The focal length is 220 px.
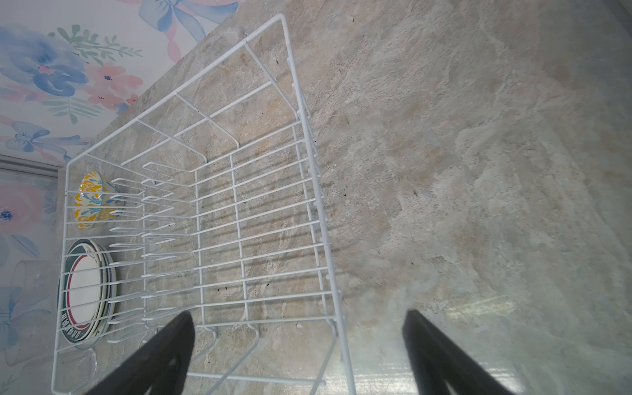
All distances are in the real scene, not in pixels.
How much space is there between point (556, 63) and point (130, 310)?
69.7 centimetres

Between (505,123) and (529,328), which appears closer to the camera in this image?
(529,328)

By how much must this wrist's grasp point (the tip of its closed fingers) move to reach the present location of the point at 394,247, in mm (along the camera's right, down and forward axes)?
(107, 1, 153)

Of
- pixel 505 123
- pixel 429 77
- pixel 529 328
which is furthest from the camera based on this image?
pixel 429 77

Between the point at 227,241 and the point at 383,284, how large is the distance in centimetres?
23.5

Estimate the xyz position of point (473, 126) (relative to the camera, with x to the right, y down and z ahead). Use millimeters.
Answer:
(181, -69, 228)

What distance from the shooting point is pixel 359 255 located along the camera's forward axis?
0.861 ft

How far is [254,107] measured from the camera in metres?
0.367

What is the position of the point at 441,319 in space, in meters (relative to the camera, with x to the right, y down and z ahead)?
(0.142, 0.113, 0.219)

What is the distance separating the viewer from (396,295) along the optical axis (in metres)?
0.240

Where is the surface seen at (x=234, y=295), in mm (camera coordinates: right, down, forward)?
(-96, 137, 334)

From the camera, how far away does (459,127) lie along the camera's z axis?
23.3 cm

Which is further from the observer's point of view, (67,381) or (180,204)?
(67,381)

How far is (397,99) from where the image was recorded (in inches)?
10.47

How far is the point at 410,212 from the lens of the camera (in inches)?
9.60

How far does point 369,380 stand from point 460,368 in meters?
0.229

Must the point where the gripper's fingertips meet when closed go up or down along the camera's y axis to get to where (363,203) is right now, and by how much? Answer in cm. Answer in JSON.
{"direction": "up", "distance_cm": 4.4}

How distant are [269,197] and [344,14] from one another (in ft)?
0.878

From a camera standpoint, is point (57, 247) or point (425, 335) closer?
point (425, 335)

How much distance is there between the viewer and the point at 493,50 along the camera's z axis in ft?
0.752

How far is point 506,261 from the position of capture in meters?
0.204

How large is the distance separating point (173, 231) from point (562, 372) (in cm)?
51.1

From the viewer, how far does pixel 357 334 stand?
0.252m

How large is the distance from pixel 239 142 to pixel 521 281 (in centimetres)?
37.9

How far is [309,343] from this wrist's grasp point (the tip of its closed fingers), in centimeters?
21.7

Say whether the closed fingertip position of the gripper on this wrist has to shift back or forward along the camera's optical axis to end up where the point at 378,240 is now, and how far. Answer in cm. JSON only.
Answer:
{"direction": "forward", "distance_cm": 16.1}

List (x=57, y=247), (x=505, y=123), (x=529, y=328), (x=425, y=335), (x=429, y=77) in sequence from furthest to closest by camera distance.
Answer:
(x=57, y=247)
(x=429, y=77)
(x=505, y=123)
(x=529, y=328)
(x=425, y=335)
